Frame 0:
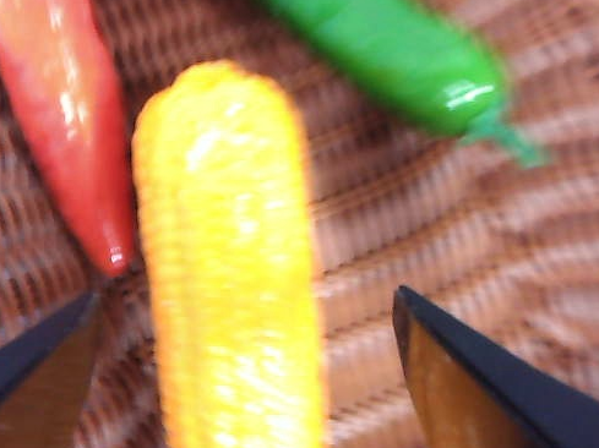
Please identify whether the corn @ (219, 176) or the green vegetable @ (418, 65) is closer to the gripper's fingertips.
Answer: The corn.
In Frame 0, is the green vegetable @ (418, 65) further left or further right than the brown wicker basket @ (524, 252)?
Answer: Left.
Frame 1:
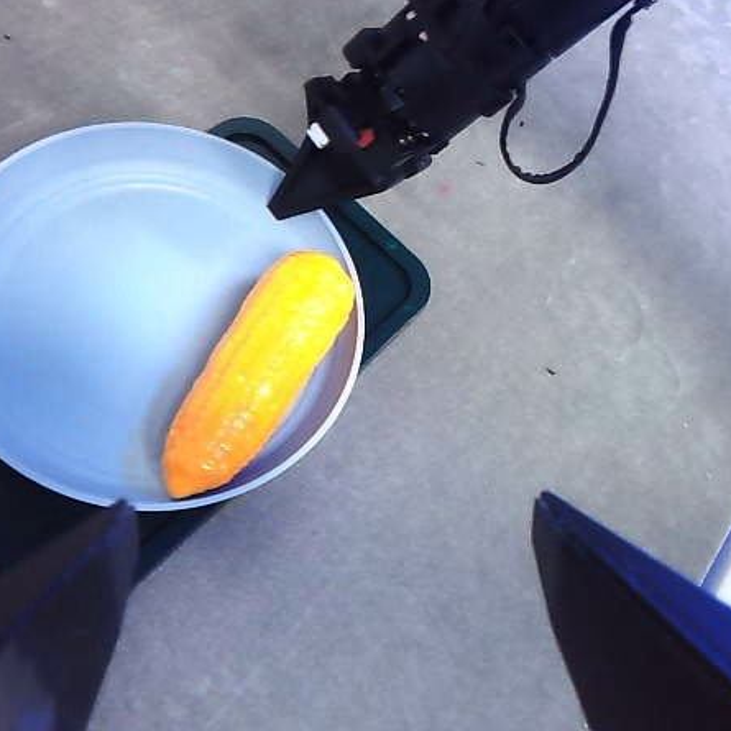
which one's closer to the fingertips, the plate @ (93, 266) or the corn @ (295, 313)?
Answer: The corn.
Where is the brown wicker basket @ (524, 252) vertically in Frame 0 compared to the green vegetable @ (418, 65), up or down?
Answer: Down.
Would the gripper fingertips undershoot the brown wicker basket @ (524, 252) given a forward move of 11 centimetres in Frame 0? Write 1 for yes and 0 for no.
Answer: 0
